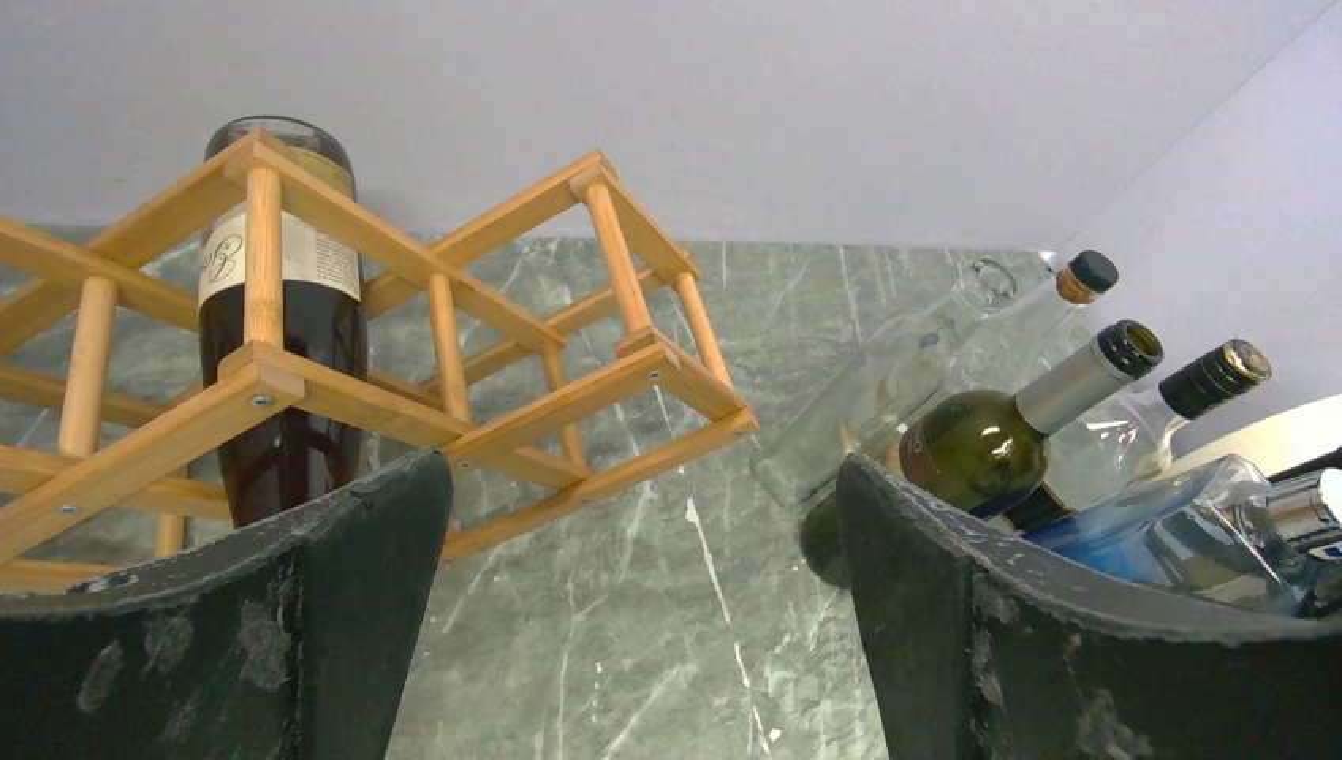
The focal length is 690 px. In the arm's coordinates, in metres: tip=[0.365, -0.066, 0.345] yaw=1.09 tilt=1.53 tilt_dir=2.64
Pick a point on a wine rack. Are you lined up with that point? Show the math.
Wine rack: pixel (523, 333)
Going straight down, the gripper lands at: (485, 729)
Gap right in the picture ≈ -0.022 m, ignoring height (the point only appears right of the landing spot because of the viewpoint)
Gap up in the picture ≈ 0.212 m
Picture right, in the arm's axes = (cos(yaw), sin(yaw)) = (cos(1.09), sin(1.09)) = (0.462, 0.887)
Picture up, in the arm's axes = (-sin(yaw), cos(yaw)) = (-0.887, 0.462)
Move = gap right × picture right + gap up × picture up = -0.022 × (0.462, 0.887) + 0.212 × (-0.887, 0.462) = (-0.198, 0.078) m
New position = tip + move = (0.365, -0.066) + (-0.198, 0.078) = (0.167, 0.012) m
Distance to move = √((-0.198)² + 0.078²) = 0.213 m
Lined up (within 0.02 m)? 0.213 ≥ 0.02, so no
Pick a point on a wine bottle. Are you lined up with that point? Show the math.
Wine bottle: pixel (326, 341)
Going straight down, the gripper lands at: (485, 729)
Gap right in the picture ≈ -0.114 m
Gap up in the picture ≈ 0.131 m
Picture right, in the arm's axes = (cos(yaw), sin(yaw)) = (cos(1.09), sin(1.09)) = (0.462, 0.887)
Picture up, in the arm's axes = (-sin(yaw), cos(yaw)) = (-0.887, 0.462)
Move = gap right × picture right + gap up × picture up = -0.114 × (0.462, 0.887) + 0.131 × (-0.887, 0.462) = (-0.169, -0.041) m
New position = tip + move = (0.365, -0.066) + (-0.169, -0.041) = (0.196, -0.107) m
Distance to move = √((-0.169)² + (-0.041)²) = 0.174 m
Lined up (within 0.02 m)? 0.174 ≥ 0.02, so no
